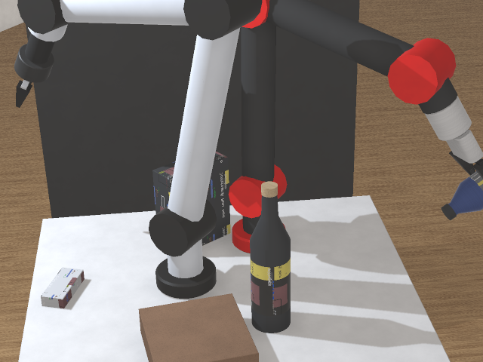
[INFO] depth at the point at <473, 176> (metres): 1.74
[INFO] the bottle at <466, 197> observed depth (metres): 1.73
[INFO] the box at <63, 288> distance from lens (metres): 1.90
[INFO] farther item, the point at <211, 354> vs the point at <139, 226>: point at <139, 226>
[INFO] true distance the bottle at <466, 197> to the box at <63, 288> (metres): 0.82
